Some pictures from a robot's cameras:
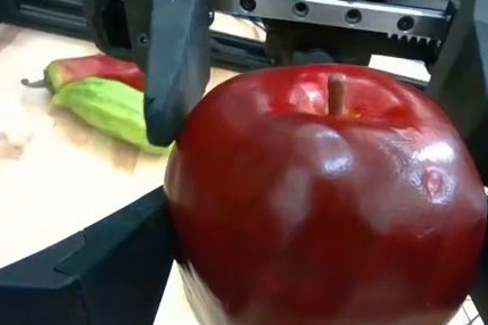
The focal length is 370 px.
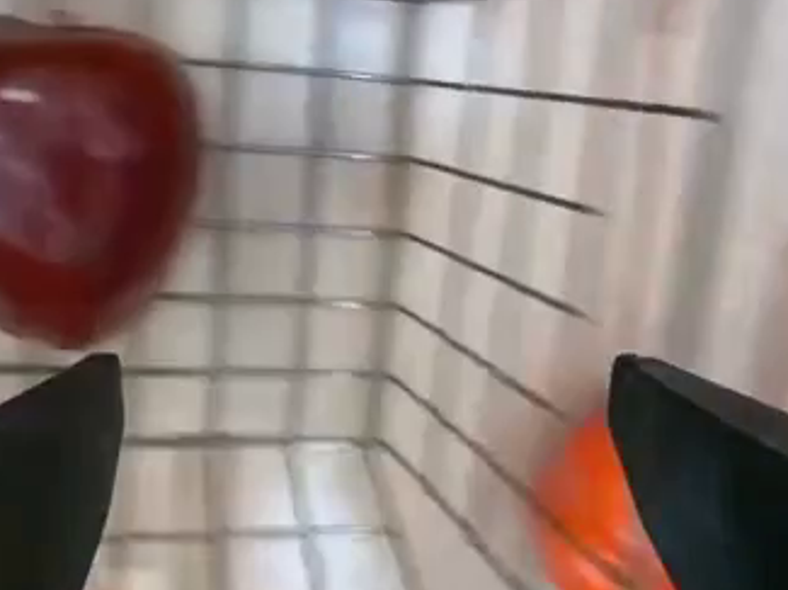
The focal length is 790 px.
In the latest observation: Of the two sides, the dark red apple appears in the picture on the left.
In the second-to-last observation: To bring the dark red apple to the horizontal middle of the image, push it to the left.
